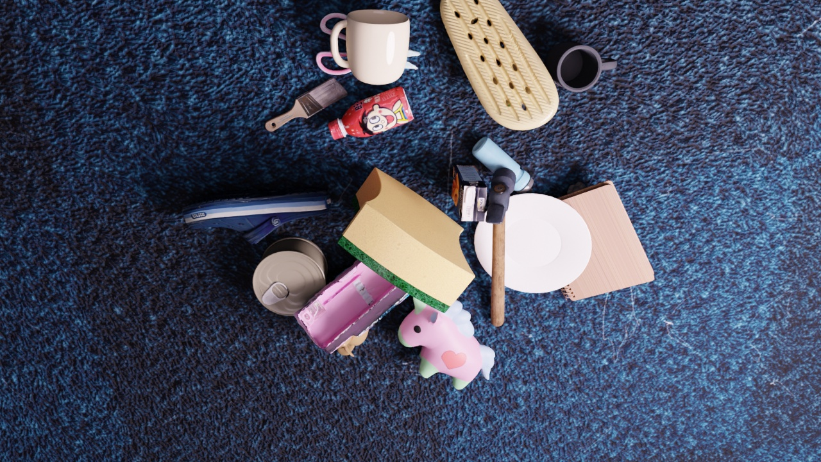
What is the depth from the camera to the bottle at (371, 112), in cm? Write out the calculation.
Edge pixels: (329, 131), (408, 102)
Actual span parallel to the image plane ≈ 13.9 cm
Span in the image = √((408 - 329)² + (131 - 102)²) = 84 px
Focal length ≈ 590 px
Distance = focal length · actual span / span in the image = 590 · 13.9 / 84 = 97.6 cm
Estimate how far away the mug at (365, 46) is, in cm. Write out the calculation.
Edge pixels: (330, 46), (409, 46)
Actual span parallel to the image plane ≈ 12.1 cm
Span in the image = 409 - 330 = 79 px
Distance = focal length · actual span / span in the image = 590 · 12.1 / 79 = 90.4 cm
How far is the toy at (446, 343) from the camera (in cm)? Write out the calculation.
Edge pixels: (414, 298), (469, 382)
Actual span parallel to the image plane ≈ 19.2 cm
Span in the image = √((469 - 414)² + (382 - 298)²) = 100 px
Distance = focal length · actual span / span in the image = 590 · 19.2 / 100 = 113.3 cm
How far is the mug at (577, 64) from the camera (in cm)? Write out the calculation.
Edge pixels: (546, 64), (616, 64)
Actual span parallel to the image plane ≈ 11.4 cm
Span in the image = 616 - 546 = 70 px
Distance = focal length · actual span / span in the image = 590 · 11.4 / 70 = 96.1 cm
